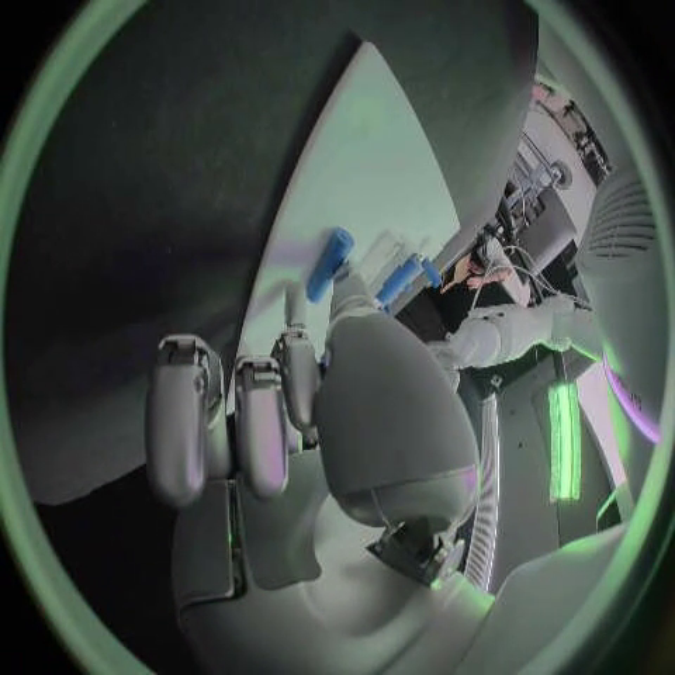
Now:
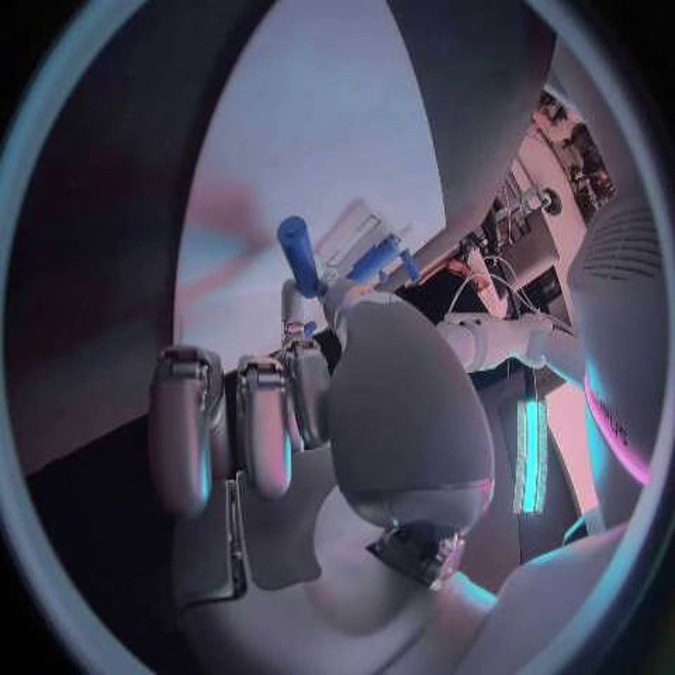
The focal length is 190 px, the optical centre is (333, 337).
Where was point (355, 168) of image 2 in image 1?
[381, 209]
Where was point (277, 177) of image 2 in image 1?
[326, 230]
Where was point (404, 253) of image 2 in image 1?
[424, 262]
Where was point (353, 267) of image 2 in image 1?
[383, 285]
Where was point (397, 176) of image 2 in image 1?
[414, 205]
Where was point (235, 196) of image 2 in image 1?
[296, 248]
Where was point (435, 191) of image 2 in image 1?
[446, 205]
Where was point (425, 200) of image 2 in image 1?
[438, 214]
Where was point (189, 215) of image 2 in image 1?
[261, 267]
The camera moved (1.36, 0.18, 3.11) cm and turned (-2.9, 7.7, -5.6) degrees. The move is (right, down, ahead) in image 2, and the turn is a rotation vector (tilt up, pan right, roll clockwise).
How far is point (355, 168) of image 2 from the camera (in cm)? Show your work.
Match in image 1: (381, 209)
Lens distortion: too large to triangulate
Depth by eye ≈ 9.8 cm
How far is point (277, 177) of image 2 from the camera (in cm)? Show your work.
Match in image 1: (326, 230)
Lens distortion: too large to triangulate
Depth by eye ≈ 8.0 cm
